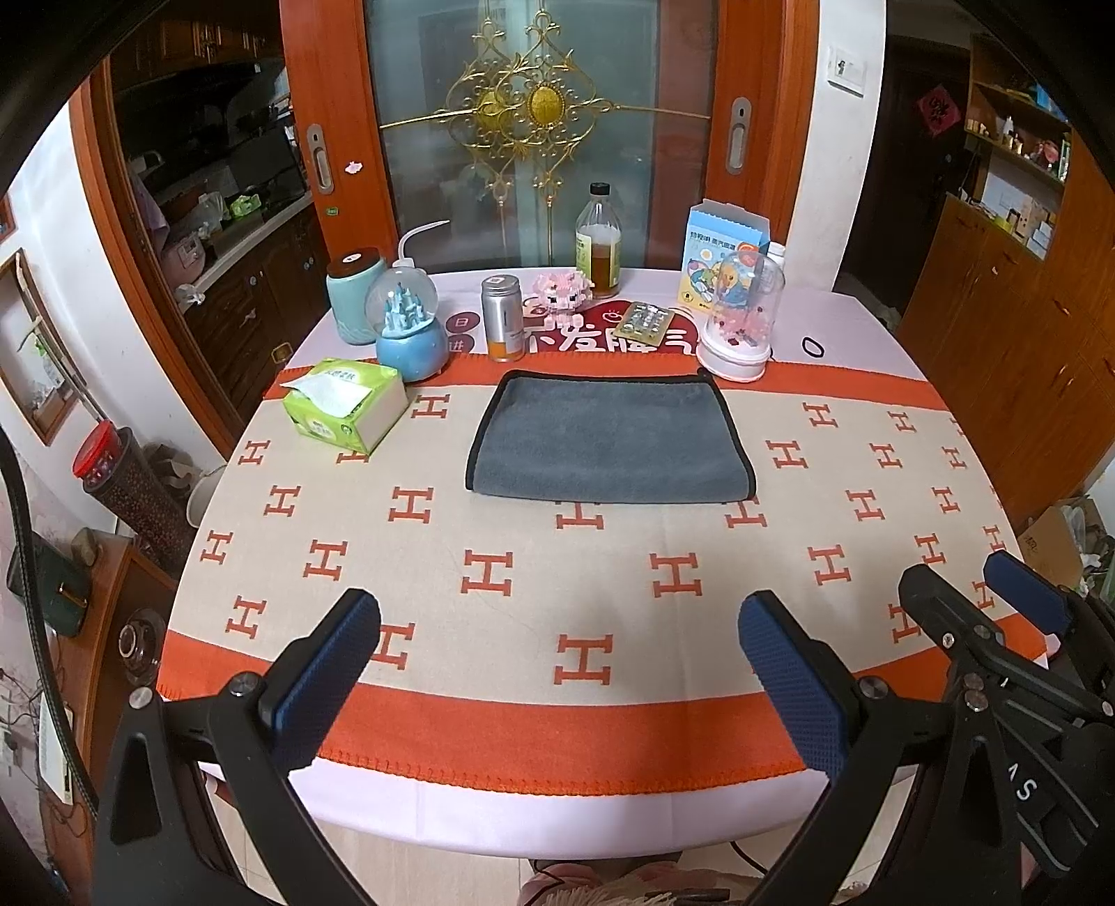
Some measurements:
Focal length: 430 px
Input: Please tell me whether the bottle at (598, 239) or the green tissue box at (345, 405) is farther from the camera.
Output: The bottle.
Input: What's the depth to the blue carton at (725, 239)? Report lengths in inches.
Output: 21.5 in.
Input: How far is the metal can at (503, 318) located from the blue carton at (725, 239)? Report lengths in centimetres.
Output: 36.2 cm.
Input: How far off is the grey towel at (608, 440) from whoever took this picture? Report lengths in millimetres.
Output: 470 mm.
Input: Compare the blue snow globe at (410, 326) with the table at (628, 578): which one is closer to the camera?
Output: The table.
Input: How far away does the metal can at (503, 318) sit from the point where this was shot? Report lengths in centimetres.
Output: 52.5 cm.
